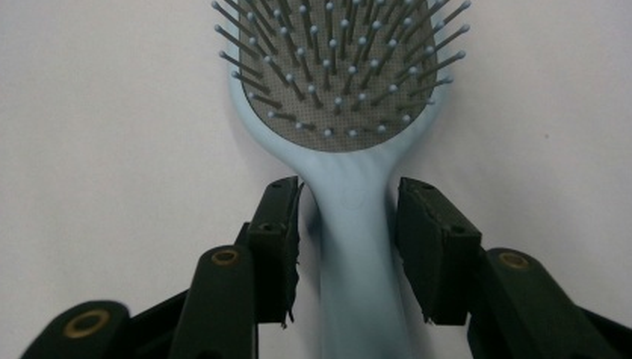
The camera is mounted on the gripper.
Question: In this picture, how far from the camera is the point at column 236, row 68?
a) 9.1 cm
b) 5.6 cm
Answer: a

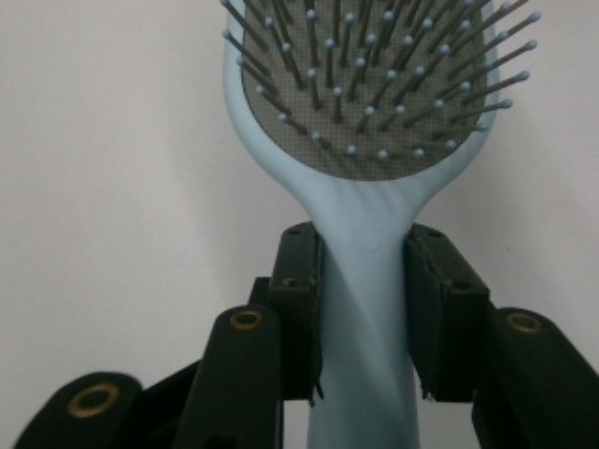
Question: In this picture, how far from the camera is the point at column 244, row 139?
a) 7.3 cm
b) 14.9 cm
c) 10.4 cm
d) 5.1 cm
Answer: c

